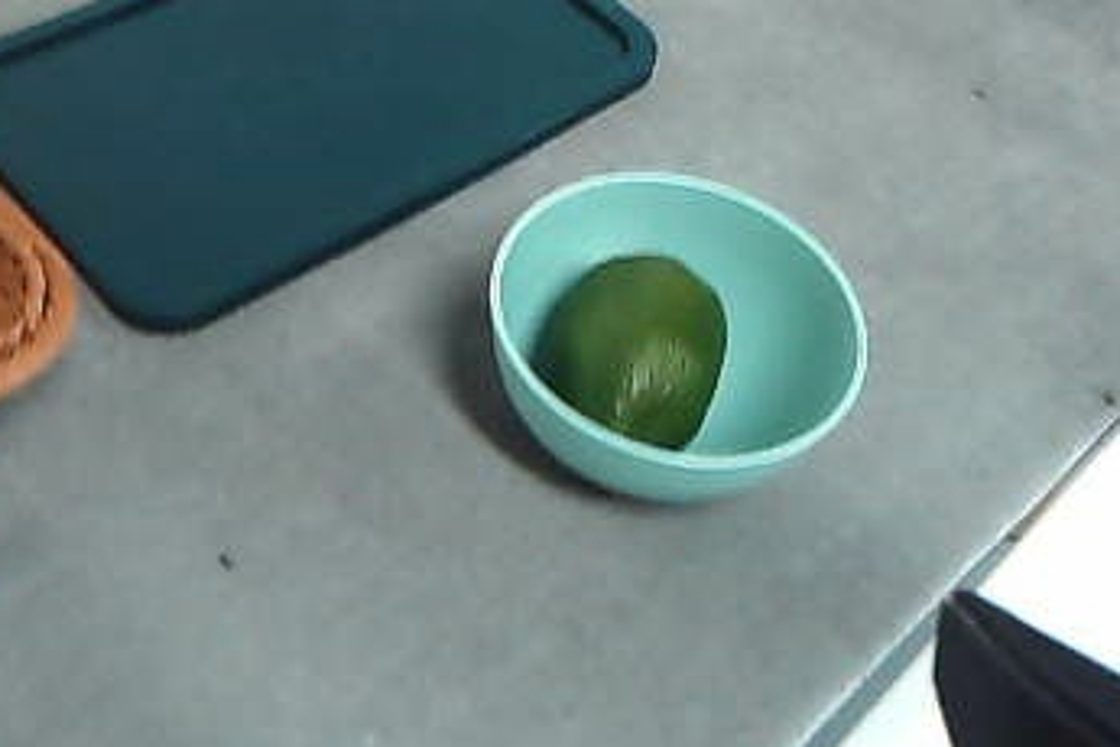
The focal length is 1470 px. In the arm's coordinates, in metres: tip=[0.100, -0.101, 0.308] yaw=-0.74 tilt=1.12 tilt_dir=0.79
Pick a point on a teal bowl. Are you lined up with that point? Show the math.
Teal bowl: pixel (796, 319)
Going straight down, the gripper lands: below the picture
Gap right in the picture ≈ 0.152 m
Gap up in the picture ≈ 0.270 m
Picture right, in the arm's axes = (cos(yaw), sin(yaw)) = (cos(-0.74), sin(-0.74)) = (0.738, -0.674)
Picture up, in the arm's axes = (-sin(yaw), cos(yaw)) = (0.674, 0.738)
Move = gap right × picture right + gap up × picture up = 0.152 × (0.738, -0.674) + 0.270 × (0.674, 0.738) = (0.294, 0.097) m
Goal = tip + move = (0.100, -0.101) + (0.294, 0.097) = (0.394, -0.004) m
Length of the move = √(0.294² + 0.097²) = 0.310 m
Lined up (within 0.02 m)? 0.310 ≥ 0.02, so no
